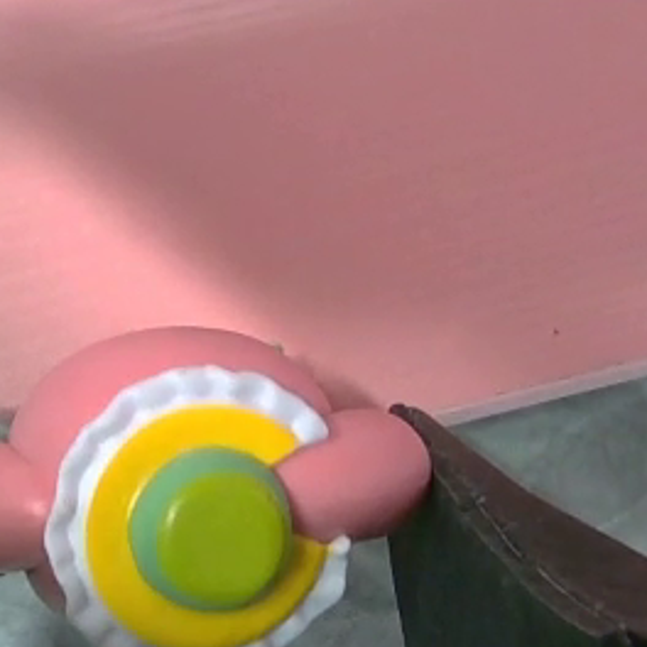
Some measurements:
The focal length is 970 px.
<question>how wide the pink toy located at (182, 488) is?
a) 3.0 inches
b) 1.6 inches</question>
<answer>b)</answer>
<question>distance camera the pink toy located at (182, 488)
a) 11.7 inches
b) 6.6 inches
c) 3.7 inches</question>
<answer>c)</answer>
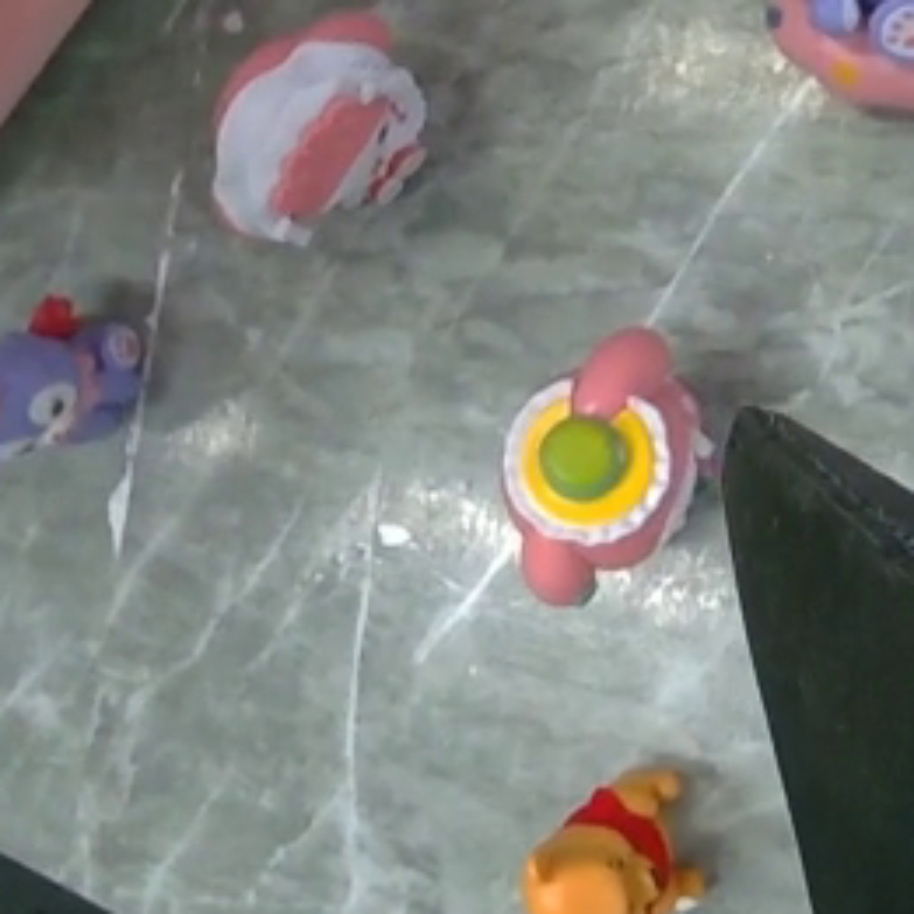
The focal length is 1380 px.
<question>distance camera the pink toy located at (604, 457)
a) 10.5 inches
b) 3.3 inches
c) 5.9 inches
d) 1.9 inches</question>
<answer>a)</answer>
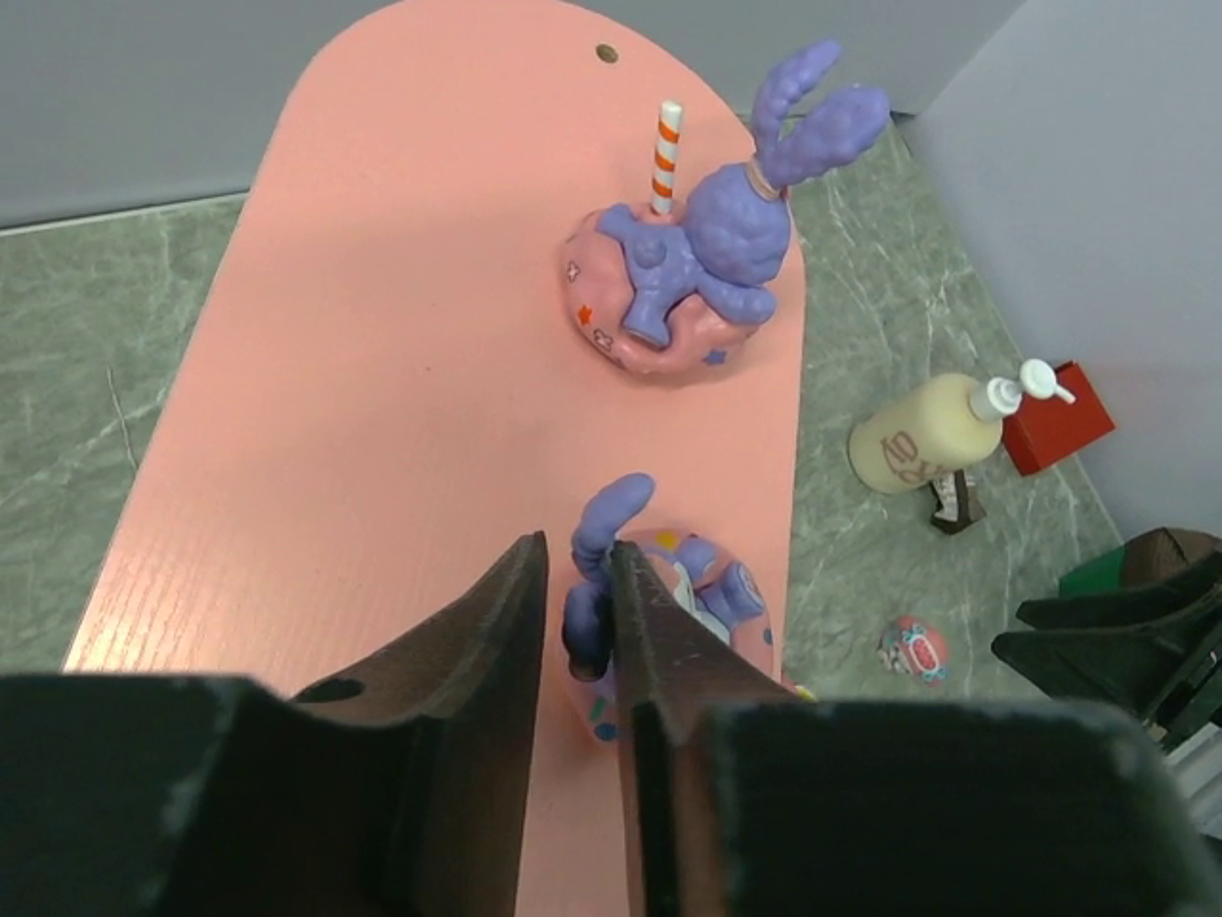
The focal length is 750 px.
<question>distance camera the pink toy located at (909, 648)
a) 40.3 inches
b) 23.5 inches</question>
<answer>b)</answer>
